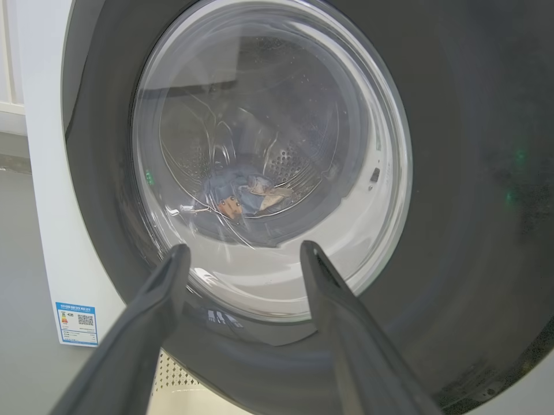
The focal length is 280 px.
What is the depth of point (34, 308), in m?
0.588
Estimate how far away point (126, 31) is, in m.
0.274
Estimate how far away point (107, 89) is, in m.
0.302
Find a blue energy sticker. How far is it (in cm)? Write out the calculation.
Location: (75, 316)
Endpoints: (59, 325), (96, 322)
Size in the image = √((96 - 59)² + (325 - 322)²) = 37 px
Physical size ≈ 6.8 cm
Distance = focal length × physical size / size in the image = 280 × 6.8 / 37 = 51.5 cm
